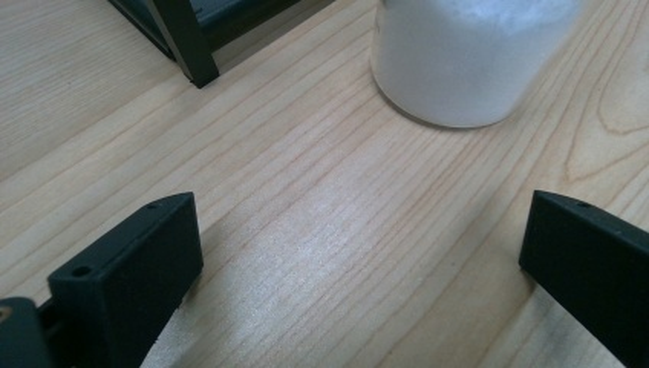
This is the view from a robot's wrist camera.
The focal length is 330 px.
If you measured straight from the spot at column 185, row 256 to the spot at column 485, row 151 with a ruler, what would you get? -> 13.5 cm
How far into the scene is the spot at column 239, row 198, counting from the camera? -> 14.4 cm
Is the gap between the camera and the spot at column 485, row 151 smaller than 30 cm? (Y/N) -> Y
